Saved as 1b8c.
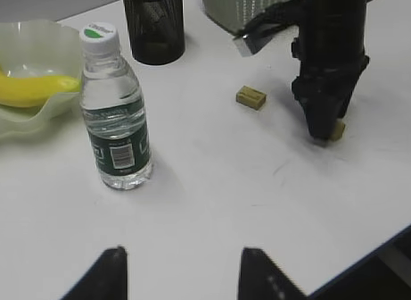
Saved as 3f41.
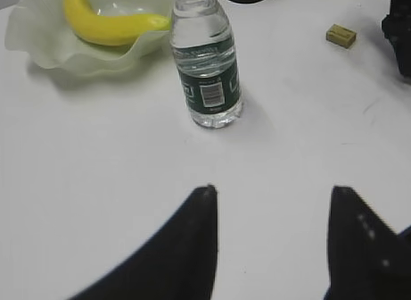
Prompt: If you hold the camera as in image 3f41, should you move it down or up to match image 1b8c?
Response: up

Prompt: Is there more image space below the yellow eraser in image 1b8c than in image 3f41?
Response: no

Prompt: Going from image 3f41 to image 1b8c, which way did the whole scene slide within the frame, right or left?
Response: left

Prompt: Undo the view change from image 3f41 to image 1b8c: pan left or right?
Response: left

